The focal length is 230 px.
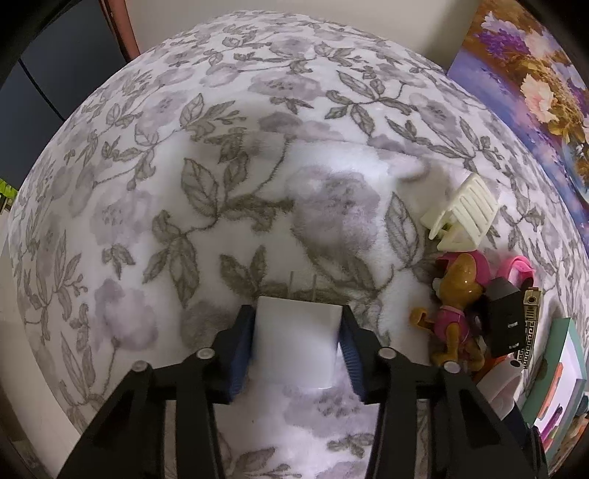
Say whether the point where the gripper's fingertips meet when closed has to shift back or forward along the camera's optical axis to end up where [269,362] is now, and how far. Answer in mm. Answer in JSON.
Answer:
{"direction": "back", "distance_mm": 28}

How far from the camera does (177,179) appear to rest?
0.147 metres

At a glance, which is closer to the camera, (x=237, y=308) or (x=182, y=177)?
(x=237, y=308)

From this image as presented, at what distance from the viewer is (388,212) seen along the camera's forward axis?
0.143m

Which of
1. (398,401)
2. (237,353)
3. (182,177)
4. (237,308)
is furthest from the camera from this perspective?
(182,177)

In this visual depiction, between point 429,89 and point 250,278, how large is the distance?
12.18 inches

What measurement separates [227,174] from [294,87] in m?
0.120

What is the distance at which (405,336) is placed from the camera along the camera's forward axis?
0.402ft

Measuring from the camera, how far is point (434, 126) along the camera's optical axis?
0.565ft

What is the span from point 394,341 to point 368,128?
6.51 inches

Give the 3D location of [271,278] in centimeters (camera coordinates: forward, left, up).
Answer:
(13.0, 1.3, -1.4)

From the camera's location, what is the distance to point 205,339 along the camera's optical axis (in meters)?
0.120

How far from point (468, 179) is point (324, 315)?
0.404 ft

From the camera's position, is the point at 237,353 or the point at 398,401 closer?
the point at 398,401

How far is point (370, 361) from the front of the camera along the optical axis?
0.243 feet

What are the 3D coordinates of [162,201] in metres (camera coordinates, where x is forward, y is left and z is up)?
(0.142, 0.095, 0.038)

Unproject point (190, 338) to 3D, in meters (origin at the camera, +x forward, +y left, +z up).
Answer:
(0.119, 0.062, -0.051)

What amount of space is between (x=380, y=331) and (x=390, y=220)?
7.3cm

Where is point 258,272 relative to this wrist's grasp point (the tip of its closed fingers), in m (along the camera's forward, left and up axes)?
(0.001, 0.020, 0.024)

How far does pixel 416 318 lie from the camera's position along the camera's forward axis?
0.387 feet

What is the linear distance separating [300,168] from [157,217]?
0.354ft

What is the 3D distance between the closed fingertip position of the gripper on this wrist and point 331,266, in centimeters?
3.6

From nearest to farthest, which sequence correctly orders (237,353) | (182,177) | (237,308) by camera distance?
1. (237,353)
2. (237,308)
3. (182,177)

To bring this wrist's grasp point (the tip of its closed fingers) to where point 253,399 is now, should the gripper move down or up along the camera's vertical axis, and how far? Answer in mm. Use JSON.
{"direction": "down", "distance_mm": 51}

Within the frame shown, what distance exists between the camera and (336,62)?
7.76 inches

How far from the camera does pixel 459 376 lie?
0.056m
